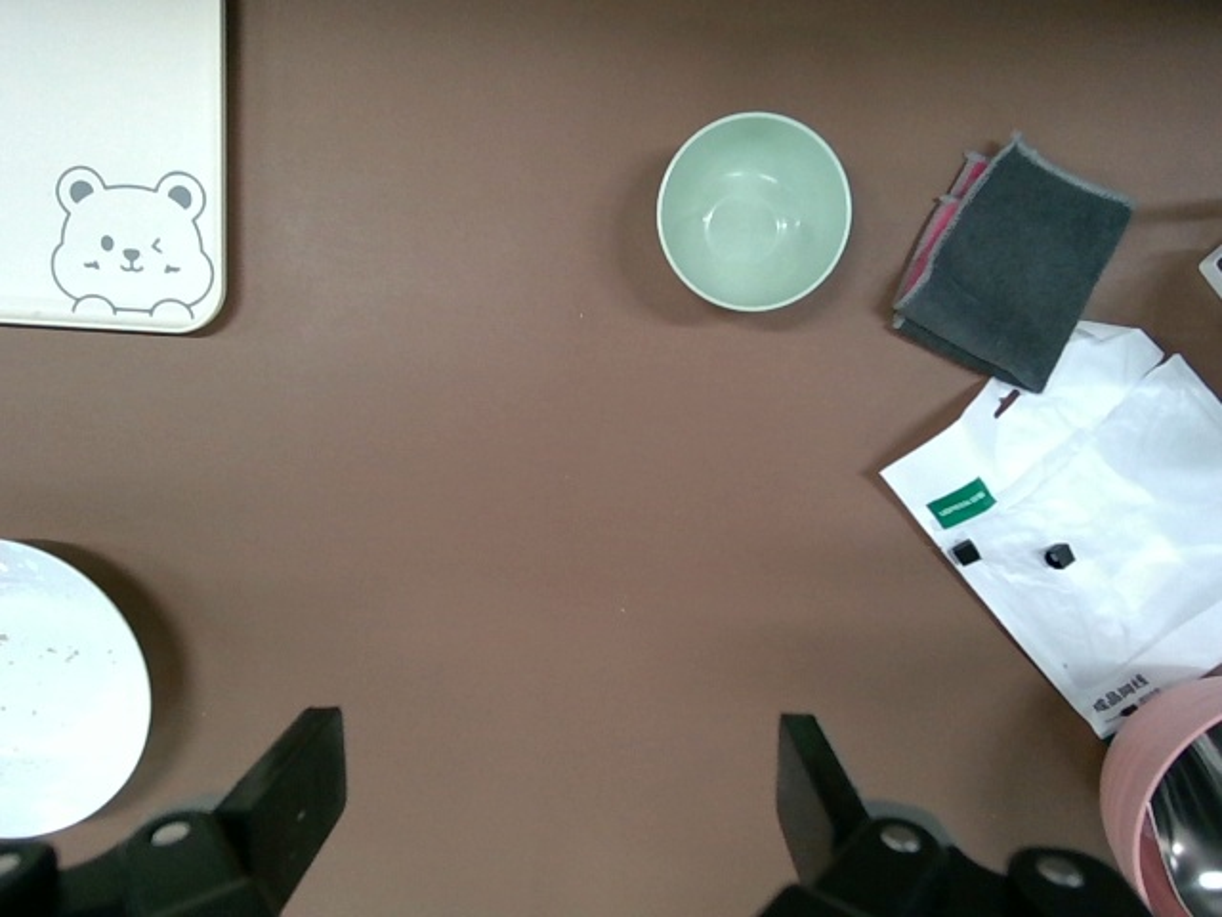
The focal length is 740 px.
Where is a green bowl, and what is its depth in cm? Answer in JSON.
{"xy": [755, 213], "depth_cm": 49.8}
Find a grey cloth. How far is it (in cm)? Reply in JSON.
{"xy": [1012, 258], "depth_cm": 49.5}
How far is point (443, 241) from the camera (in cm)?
51.7
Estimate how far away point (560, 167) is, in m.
0.510
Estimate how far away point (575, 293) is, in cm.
51.9
